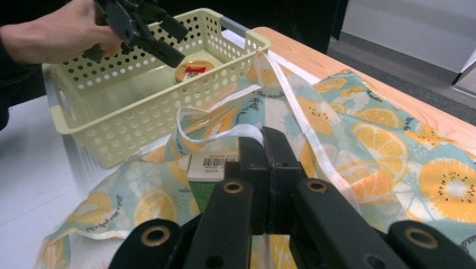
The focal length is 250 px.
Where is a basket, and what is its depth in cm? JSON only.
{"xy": [116, 98], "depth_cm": 42.6}
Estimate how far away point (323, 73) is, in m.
0.46
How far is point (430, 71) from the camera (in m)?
1.35
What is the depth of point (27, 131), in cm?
38.5
